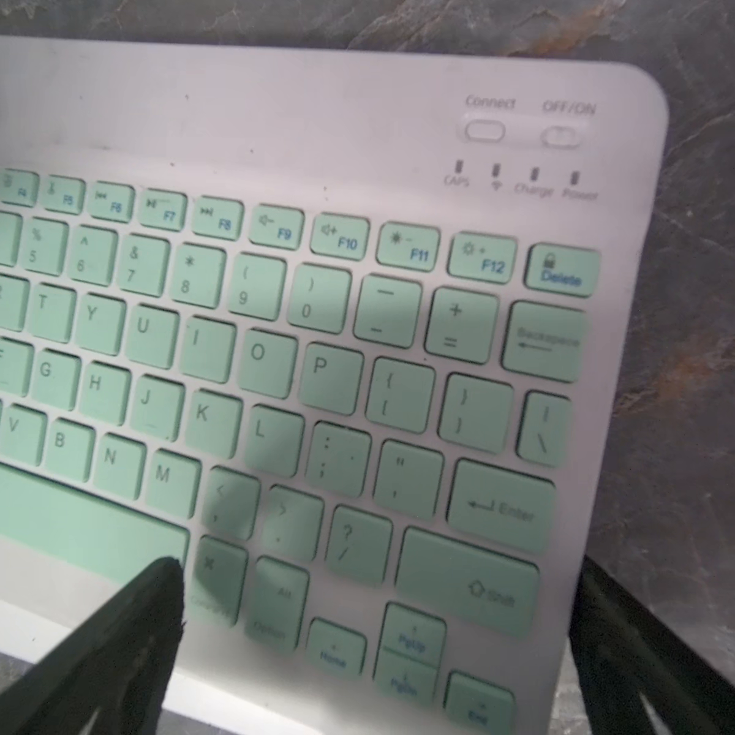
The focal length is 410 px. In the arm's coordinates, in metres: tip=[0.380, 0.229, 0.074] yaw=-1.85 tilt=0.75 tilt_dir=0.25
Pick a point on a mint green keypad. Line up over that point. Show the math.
Mint green keypad: at (355, 549)
Where the gripper would land: (383, 584)
Error right in the picture ≈ -0.006 m
Error up in the picture ≈ 0.007 m
Picture right, in the arm's axes = (cos(yaw), sin(yaw)) = (cos(-1.85), sin(-1.85)) = (-0.276, -0.961)
Picture up, in the arm's axes = (-sin(yaw), cos(yaw)) = (0.961, -0.276)
Move = error right × picture right + error up × picture up = -0.006 × (-0.276, -0.961) + 0.007 × (0.961, -0.276) = (0.008, 0.004) m
Target = tip + move = (0.380, 0.229) + (0.008, 0.004) = (0.388, 0.233) m
Length of the move = √(0.008² + 0.004²) = 0.009 m
Lined up already (within 0.02 m)? 0.009 < 0.02, so yes
